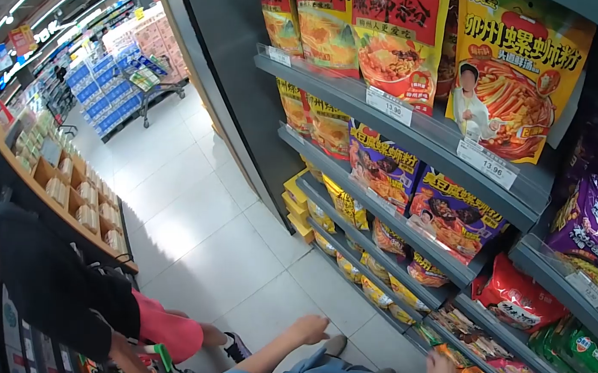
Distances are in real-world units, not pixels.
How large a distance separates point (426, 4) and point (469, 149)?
0.712ft

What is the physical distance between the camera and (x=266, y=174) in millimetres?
1291

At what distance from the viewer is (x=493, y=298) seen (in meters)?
0.470

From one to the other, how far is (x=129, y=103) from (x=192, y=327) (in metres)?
3.949

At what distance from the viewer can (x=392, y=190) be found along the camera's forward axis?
1.960 feet

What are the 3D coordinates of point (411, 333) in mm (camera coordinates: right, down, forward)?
(591, 812, 1168)

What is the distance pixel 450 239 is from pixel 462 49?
0.412 m

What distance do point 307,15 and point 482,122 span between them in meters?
0.403

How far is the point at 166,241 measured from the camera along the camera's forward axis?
6.776 feet

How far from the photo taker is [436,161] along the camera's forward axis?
383 mm

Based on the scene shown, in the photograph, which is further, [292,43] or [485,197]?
[292,43]

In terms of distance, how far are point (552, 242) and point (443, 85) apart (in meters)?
0.324

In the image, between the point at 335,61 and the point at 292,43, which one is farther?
the point at 292,43

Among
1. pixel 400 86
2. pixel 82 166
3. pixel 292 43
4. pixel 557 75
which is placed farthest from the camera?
pixel 82 166

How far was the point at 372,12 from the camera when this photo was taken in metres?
0.336

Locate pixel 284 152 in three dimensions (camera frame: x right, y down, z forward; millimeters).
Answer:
(-72, -164, 1277)

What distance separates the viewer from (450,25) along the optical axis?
0.962 ft

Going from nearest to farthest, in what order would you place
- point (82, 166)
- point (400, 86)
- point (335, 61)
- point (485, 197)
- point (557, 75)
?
point (557, 75), point (485, 197), point (400, 86), point (335, 61), point (82, 166)

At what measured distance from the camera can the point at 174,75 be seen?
3.735 meters

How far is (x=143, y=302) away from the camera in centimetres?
76.1

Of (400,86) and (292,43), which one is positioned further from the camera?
(292,43)

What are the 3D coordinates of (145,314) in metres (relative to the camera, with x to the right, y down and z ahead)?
(-0.550, 0.451, 0.729)

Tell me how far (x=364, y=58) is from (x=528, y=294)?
2.135 feet
